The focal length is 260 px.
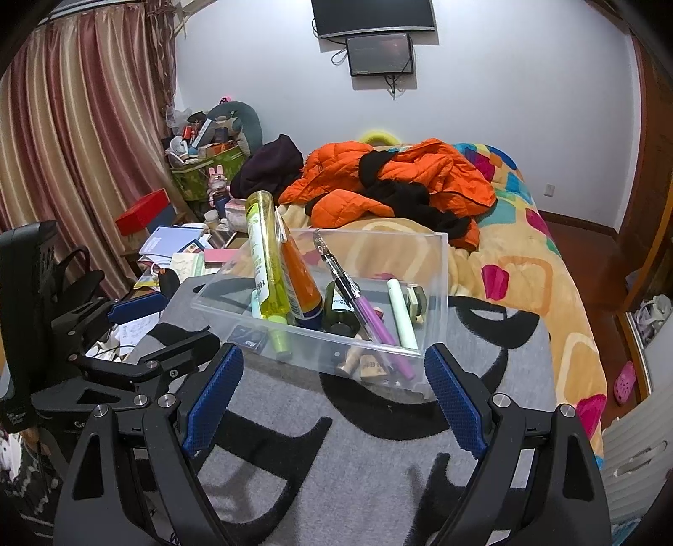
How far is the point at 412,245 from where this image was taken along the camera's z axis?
294 millimetres

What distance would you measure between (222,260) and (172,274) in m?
0.183

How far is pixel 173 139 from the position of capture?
1602 millimetres

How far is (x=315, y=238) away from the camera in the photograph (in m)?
0.331

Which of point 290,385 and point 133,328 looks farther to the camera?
point 133,328

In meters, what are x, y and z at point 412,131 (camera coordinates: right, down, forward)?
(0.542, -0.989, 1.483)

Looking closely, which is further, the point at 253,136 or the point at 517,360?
the point at 253,136

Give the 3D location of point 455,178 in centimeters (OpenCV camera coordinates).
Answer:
(39.5, -32.2, 71.9)

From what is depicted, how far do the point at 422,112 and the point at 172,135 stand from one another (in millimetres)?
1946

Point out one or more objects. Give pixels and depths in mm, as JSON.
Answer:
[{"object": "dark green bottle", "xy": [341, 311], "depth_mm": 260}, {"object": "colourful bedspread", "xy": [526, 261], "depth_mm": 494}, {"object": "purple marker", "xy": [379, 324], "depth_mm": 248}, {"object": "tall yellow bottle", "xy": [265, 252], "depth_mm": 300}, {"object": "orange-and-white tube", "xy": [299, 282], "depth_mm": 243}]

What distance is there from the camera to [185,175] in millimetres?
1648

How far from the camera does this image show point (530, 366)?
0.201 m

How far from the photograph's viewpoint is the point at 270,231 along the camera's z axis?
1.033ft

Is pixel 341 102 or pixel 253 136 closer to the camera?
pixel 341 102

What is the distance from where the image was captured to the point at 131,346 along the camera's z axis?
618mm

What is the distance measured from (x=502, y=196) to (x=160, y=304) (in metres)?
0.943

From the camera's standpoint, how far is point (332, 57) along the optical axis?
1.244m

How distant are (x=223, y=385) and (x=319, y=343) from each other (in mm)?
126
